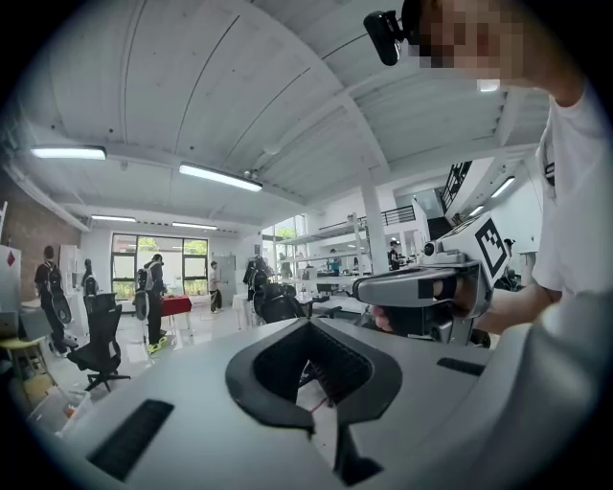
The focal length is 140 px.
In camera coordinates, point (191, 261) has a depth of 4.26 m.
In camera coordinates, point (241, 307) has a depth of 2.47 m.
In camera coordinates, point (379, 139) has a depth of 1.63 m.
In camera coordinates, point (390, 298) has a depth of 0.12 m.
In camera coordinates, point (419, 143) has a depth of 1.58 m.
In camera coordinates, point (179, 246) has a depth of 4.01 m.
Point (197, 283) lies at roughly 4.29 m from the camera.
